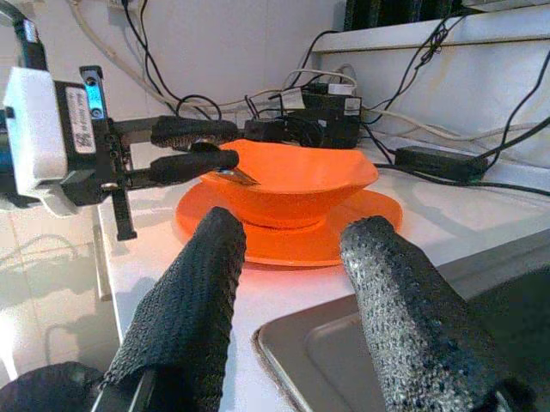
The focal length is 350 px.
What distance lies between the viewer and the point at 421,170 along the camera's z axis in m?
0.56

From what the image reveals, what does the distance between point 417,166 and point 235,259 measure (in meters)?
0.54

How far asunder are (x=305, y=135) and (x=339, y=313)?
0.46 m

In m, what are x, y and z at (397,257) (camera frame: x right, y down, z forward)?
(0.029, 0.013, 0.080)

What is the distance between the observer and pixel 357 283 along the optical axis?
3.49 inches

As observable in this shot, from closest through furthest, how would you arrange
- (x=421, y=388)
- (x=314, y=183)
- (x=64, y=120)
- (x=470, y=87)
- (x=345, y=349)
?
(x=421, y=388), (x=64, y=120), (x=345, y=349), (x=314, y=183), (x=470, y=87)

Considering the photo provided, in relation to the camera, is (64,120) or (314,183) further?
(314,183)

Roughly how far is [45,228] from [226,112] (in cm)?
44.6

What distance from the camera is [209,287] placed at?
7.0cm

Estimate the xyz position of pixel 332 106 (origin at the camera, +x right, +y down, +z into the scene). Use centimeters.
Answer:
(11.8, -19.6, 70.1)

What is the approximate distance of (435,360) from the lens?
0.193 ft

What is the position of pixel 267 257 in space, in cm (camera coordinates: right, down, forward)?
(-0.5, 4.5, 27.2)

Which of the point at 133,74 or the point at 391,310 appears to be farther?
the point at 133,74

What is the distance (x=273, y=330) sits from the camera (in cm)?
20.4

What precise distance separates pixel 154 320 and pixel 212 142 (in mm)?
205

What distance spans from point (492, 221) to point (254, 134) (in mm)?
359

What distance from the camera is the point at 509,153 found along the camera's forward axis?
19.81 inches

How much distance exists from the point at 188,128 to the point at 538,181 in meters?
0.48

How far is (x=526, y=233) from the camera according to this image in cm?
35.7

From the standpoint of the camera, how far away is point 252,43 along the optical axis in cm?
79.0

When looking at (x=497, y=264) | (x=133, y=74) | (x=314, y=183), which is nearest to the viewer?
(x=497, y=264)

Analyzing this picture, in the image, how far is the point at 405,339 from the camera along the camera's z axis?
0.07 metres

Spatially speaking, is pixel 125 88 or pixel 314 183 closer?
pixel 314 183
